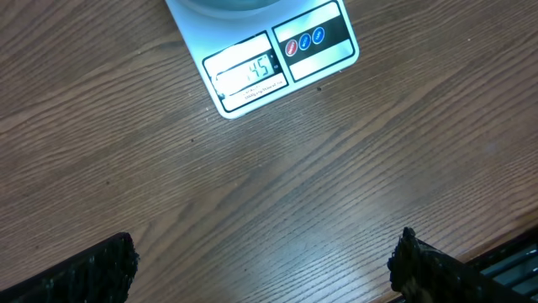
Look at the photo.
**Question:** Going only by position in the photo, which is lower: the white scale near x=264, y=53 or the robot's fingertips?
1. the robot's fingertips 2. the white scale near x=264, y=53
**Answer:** 1. the robot's fingertips

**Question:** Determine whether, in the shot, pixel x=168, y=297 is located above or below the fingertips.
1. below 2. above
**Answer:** 1. below

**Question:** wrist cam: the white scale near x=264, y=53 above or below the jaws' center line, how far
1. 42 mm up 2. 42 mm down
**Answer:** 1. 42 mm up

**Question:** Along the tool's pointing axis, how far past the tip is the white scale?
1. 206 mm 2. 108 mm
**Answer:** 1. 206 mm

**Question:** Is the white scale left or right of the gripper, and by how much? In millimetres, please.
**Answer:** 5 mm to the left

